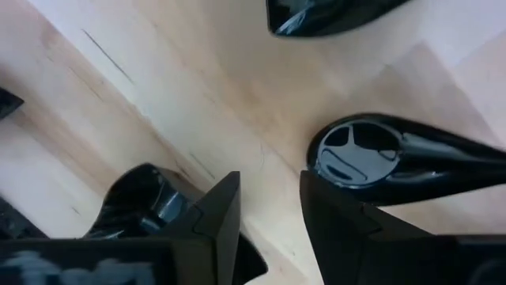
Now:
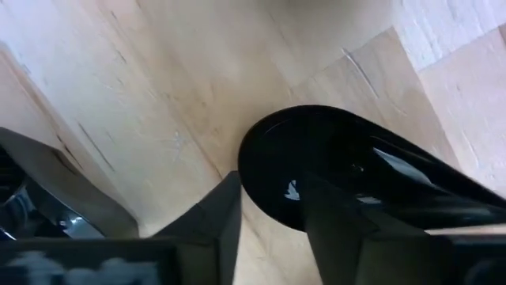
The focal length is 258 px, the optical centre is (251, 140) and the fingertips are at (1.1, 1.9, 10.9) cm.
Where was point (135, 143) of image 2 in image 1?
[231, 160]
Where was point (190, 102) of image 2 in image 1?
[267, 124]
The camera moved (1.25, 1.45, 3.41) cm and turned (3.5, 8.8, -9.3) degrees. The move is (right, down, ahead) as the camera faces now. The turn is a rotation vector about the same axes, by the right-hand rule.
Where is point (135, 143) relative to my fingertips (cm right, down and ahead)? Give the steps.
Same point in image 1: (231, 160)
Lens distortion: small
With the camera's turn undone = (231, 160) rotated by (-3.5, -8.8, 9.3) degrees = (186, 170)
Parallax in x = 186 − 135 = 51 px
Pixels from centre = 186 − 251 = -65 px
Depth = (focal length × move right − pixels from centre × move ahead) / parallax = (258 × 1.25 − (-65) × 3.41) / 51 = (322.5 − (-221.65)) / 51 = 544.15 / 51 = 10.7 cm
Right of the camera = (x − centre x) × depth / focal length = (135 − 251) × 10.7 / 258 = -4.8 cm
Down from the camera = (y − centre y) × depth / focal length = (143 − 140) × 10.7 / 258 = 0.1 cm
From the fingertips = (right, down, depth) − fingertips = (-4.8, 0.1, 10.7) − (1.1, 1.9, 10.9) = (-5.9, -1.8, -0.2) cm
Between the fingers? no
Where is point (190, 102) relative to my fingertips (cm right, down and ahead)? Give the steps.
Same point in image 1: (267, 124)
Lens distortion: small
With the camera's turn undone = (267, 124) rotated by (-3.5, -8.8, 9.3) degrees = (229, 139)
Parallax in x = 229 − 190 = 39 px
Pixels from centre = 229 − 251 = -22 px
Depth = (focal length × move right − pixels from centre × move ahead) / parallax = (258 × 1.25 − (-22) × 3.41) / 39 = (322.5 − (-75.02)) / 39 = 397.52 / 39 = 10.2 cm
Right of the camera = (x − centre x) × depth / focal length = (190 − 251) × 10.2 / 258 = -2.4 cm
Down from the camera = (y − centre y) × depth / focal length = (102 − 140) × 10.2 / 258 = -1.5 cm
From the fingertips = (right, down, depth) − fingertips = (-2.4, -1.5, 10.2) − (1.1, 1.9, 10.9) = (-3.5, -3.4, -0.7) cm
Between the fingers? no
